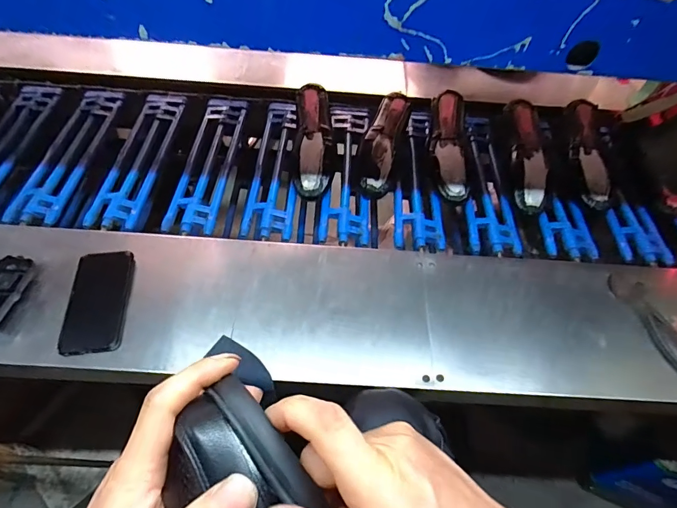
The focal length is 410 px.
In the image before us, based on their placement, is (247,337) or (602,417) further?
(602,417)

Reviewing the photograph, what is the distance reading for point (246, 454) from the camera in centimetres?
20.1

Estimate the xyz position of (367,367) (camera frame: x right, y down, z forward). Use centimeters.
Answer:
(4.0, 15.9, 56.7)

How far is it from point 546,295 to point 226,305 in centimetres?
52.2

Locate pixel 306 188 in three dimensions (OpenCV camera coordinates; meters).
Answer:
(-0.063, -0.127, 0.784)

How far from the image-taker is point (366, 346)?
1.928ft

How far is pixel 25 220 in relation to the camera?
0.742 meters

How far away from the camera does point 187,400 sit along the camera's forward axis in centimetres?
21.8

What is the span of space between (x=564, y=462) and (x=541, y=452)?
0.204 ft

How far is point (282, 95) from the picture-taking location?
3.300ft

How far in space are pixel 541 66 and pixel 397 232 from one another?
16.00 inches

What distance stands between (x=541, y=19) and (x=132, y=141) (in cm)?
81.2

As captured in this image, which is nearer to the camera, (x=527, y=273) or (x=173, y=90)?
(x=527, y=273)

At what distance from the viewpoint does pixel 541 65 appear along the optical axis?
396 millimetres

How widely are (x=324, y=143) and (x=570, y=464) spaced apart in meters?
1.160

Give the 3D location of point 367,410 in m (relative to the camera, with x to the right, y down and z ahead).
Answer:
(0.035, 0.191, 0.495)

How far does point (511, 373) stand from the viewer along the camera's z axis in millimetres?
582

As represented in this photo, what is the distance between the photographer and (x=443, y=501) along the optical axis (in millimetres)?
181

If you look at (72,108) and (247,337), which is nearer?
(247,337)

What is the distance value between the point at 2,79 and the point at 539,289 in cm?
126.7

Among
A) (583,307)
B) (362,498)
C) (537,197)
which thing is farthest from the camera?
(537,197)

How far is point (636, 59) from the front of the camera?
38.8 centimetres

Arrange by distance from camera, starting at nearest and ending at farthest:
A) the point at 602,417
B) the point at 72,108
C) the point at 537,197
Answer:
the point at 537,197 < the point at 72,108 < the point at 602,417
